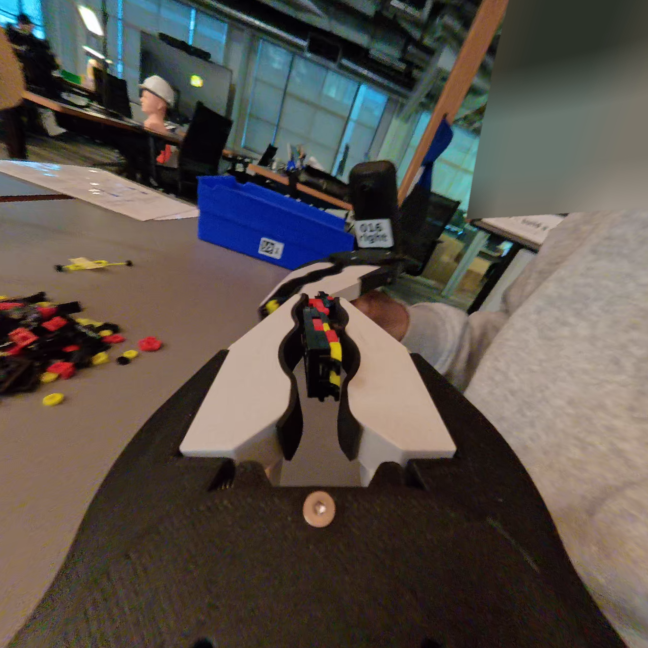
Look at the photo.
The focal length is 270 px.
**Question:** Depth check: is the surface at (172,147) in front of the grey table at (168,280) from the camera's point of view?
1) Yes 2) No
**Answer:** 2)

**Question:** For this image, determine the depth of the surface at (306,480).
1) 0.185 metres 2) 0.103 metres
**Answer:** 1)

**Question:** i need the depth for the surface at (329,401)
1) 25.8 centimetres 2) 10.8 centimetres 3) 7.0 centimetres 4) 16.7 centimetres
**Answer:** 1)

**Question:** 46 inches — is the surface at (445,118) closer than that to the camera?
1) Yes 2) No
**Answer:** 2)

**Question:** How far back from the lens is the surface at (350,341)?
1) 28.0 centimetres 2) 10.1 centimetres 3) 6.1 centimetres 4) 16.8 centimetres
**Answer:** 2)

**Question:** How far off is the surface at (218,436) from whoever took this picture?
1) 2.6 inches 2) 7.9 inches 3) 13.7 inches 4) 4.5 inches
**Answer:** 1)

